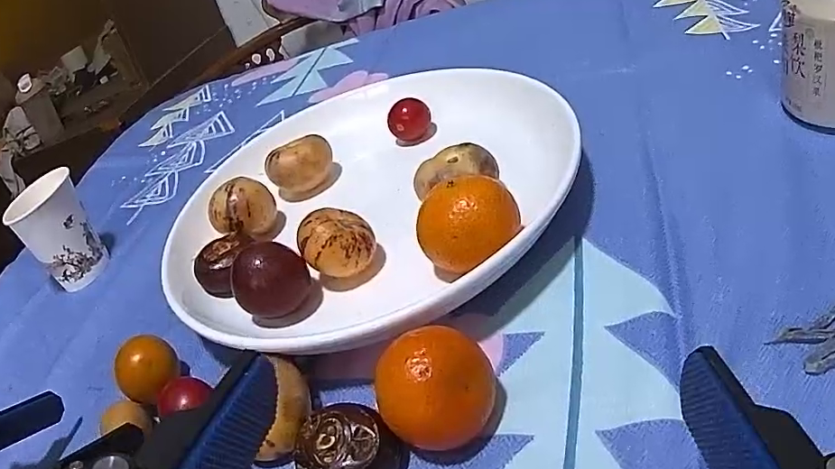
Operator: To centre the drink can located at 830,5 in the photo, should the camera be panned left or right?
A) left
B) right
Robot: B
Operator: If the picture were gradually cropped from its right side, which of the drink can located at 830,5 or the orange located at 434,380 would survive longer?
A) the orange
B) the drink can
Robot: A
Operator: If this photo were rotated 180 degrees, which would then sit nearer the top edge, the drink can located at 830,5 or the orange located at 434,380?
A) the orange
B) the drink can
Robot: A
